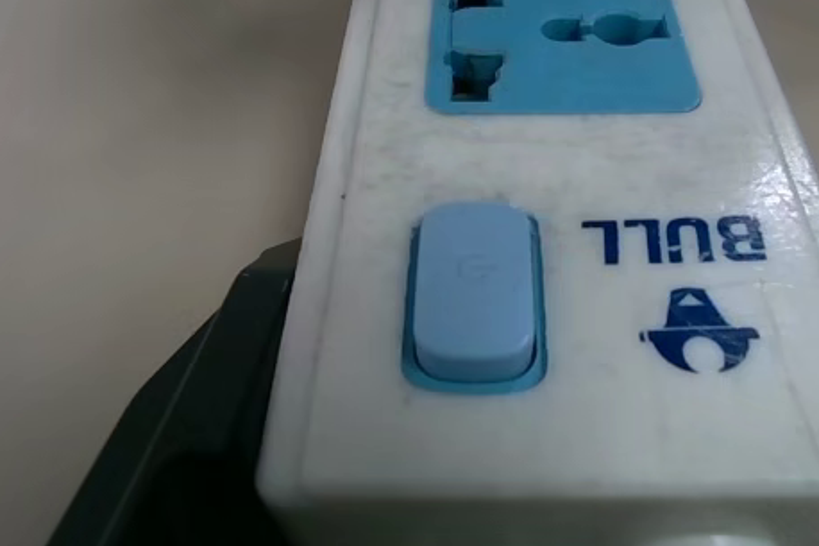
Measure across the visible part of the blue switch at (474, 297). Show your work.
Physical span ≈ 1.8 cm
Edge pixels: (474, 203), (474, 392)
Span in the image = 392 - 203 = 189 px
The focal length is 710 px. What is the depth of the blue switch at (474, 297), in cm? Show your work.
Depth = focal length * physical span / span in the image = 710 * 1.8 / 189 = 6.8 cm
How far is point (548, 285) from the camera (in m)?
0.066
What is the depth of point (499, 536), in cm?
6.1
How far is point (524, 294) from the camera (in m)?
0.062
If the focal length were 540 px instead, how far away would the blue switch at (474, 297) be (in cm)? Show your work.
Depth = focal length * physical span / span in the image = 540 * 1.8 / 189 = 5.1 cm
